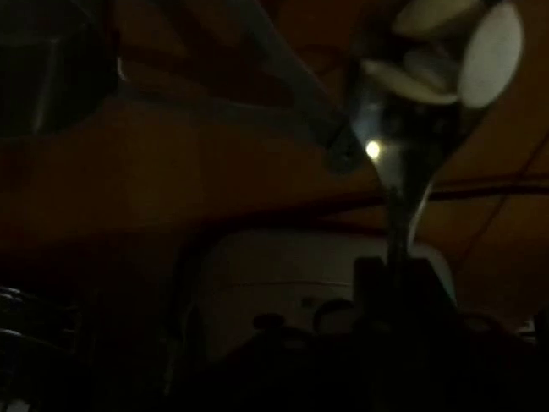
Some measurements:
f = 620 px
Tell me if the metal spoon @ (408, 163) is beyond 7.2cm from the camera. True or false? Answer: true
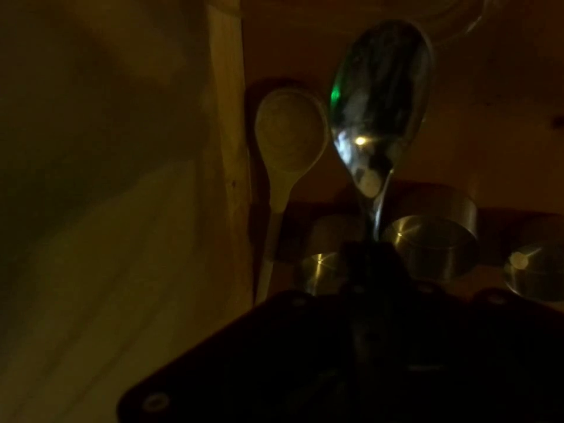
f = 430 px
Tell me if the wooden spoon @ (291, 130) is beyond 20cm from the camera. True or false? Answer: true
